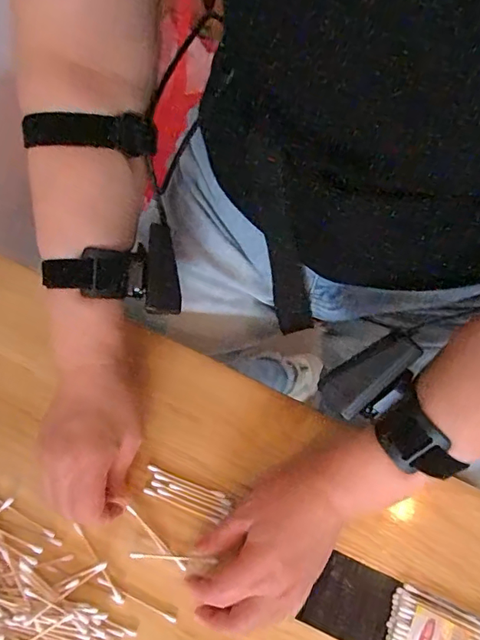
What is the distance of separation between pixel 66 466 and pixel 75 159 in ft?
0.725

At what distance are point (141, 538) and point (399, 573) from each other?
210mm

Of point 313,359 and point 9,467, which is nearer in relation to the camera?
point 9,467

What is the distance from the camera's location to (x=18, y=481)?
40.5cm

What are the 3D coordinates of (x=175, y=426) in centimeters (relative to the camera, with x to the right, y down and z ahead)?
(-5.4, 9.0, 39.9)

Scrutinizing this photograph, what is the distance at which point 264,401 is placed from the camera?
416 mm

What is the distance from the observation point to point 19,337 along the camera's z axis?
0.453 m

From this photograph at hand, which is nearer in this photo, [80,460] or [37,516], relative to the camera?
[80,460]

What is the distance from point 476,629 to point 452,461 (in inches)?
6.05

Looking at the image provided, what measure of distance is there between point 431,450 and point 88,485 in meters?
0.235

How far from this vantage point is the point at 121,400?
1.205 feet

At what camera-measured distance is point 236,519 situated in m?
0.350

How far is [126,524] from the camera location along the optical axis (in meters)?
0.386

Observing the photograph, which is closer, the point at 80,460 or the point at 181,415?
the point at 80,460

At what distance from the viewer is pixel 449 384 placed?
0.308m

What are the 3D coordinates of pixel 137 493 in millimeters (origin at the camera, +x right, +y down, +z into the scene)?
(-87, 147, 398)

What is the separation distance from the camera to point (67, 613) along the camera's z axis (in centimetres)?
35.1

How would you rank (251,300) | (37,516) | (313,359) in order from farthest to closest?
(313,359), (251,300), (37,516)

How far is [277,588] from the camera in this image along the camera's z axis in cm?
32.2

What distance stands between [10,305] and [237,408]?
0.798 ft

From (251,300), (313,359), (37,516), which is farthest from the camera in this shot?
(313,359)

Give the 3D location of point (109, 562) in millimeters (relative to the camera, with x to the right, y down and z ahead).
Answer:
(-106, 196, 374)

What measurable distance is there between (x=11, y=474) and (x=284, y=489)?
23.9 cm
